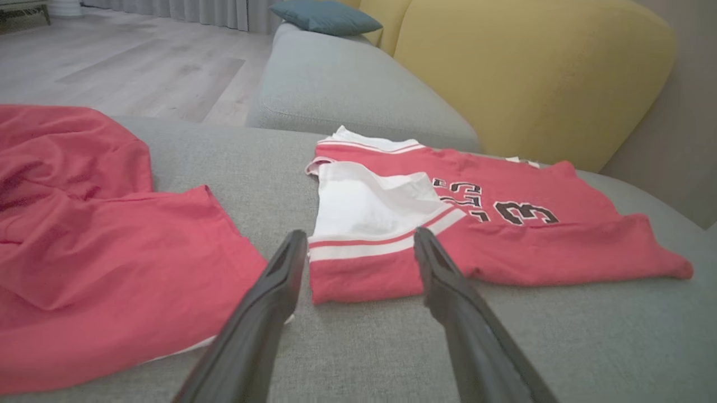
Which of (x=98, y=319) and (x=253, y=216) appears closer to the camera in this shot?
(x=98, y=319)

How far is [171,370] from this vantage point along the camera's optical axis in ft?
0.454

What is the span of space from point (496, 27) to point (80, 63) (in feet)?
6.620

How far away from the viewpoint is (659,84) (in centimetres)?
55.6

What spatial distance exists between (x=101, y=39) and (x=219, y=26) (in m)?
1.427

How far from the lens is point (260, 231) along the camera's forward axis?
0.713 feet

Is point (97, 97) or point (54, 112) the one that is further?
point (97, 97)

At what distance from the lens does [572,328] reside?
20.7 cm

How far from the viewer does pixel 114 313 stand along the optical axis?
135 mm

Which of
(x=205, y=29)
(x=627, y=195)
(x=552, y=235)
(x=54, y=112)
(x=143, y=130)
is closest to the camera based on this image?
(x=54, y=112)

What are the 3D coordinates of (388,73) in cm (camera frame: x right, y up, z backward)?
(9.8, 45.7, -88.6)

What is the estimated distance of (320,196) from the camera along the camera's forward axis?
0.245 metres

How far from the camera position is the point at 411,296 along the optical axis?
0.653 feet

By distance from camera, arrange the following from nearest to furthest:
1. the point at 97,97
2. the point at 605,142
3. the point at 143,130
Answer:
1. the point at 143,130
2. the point at 605,142
3. the point at 97,97

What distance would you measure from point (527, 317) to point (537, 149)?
1.832ft

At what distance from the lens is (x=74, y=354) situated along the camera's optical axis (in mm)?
120

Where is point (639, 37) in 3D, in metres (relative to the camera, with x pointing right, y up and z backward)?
(0.548, 0.344, -0.493)

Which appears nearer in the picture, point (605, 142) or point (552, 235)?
point (552, 235)

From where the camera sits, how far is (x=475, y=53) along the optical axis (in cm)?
78.4

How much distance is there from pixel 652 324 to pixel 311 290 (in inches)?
11.78

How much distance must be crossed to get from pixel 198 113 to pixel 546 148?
130.2 cm

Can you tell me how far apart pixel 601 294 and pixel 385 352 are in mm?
218

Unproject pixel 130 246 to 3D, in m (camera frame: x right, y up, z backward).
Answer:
(-0.142, -0.021, -0.166)
